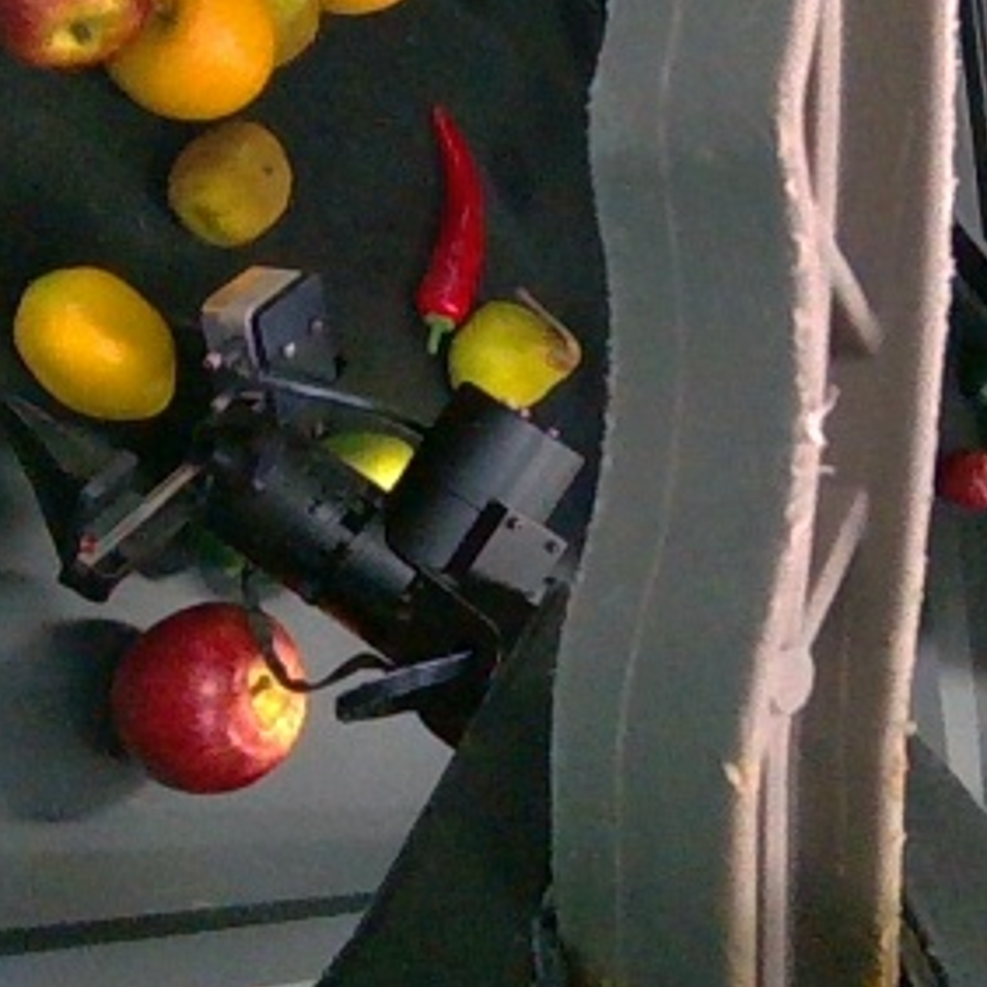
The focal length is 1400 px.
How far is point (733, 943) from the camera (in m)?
0.061
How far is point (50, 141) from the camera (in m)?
0.624
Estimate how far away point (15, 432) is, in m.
0.562
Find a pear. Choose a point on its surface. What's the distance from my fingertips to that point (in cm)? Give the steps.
Where the fingertips would meet: pixel (663, 635), depth ~ 10.2 cm
Pear: pixel (516, 351), depth ~ 84.2 cm
Forward = object depth - fingertip depth = 84.2 - 10.2 = 74.0 cm
Right of the fingertips ~ -2.4 cm
Down from the fingertips ~ -1.5 cm
Distance = sqrt(forward**2 + right**2 + down**2) = sqrt(74.0**2 + (-2.4)**2 + (-1.5)**2) = 74.1 cm
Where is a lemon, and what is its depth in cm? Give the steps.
Position in the image: (229, 176)
Edges: (186, 228), (275, 139)
Apparent span = sqrt((275 - 186)**2 + (228 - 139)**2) = 126 px
True span ~ 6.2 cm
Distance from the camera = focal length * true span / apparent span = 1400 * 6.2 / 126 = 68.9 cm
